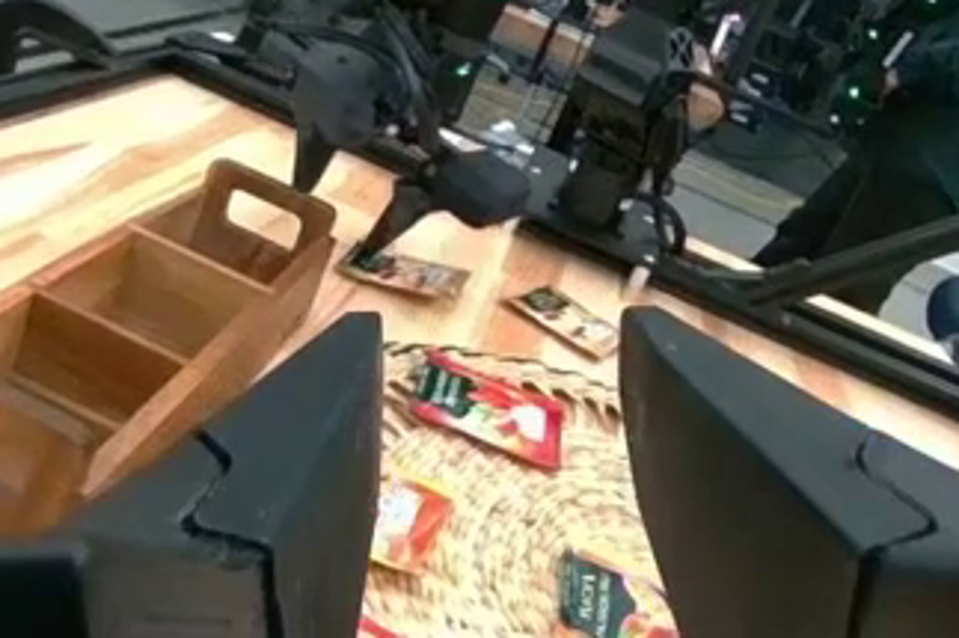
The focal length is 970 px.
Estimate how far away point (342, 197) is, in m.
0.69
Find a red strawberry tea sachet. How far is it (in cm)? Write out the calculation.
Position in the image: (512, 416)
Endpoints: (410, 378), (559, 438)
Apparent size = √((559 − 410)² + (438 − 378)²) = 161 px
Actual size ≈ 7.8 cm
Distance = focal length × actual size / apparent size = 970 × 7.8 / 161 = 47.0 cm
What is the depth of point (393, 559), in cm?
35.1
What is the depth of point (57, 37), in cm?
69.3
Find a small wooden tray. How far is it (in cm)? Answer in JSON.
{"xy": [10, 413], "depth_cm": 26.3}
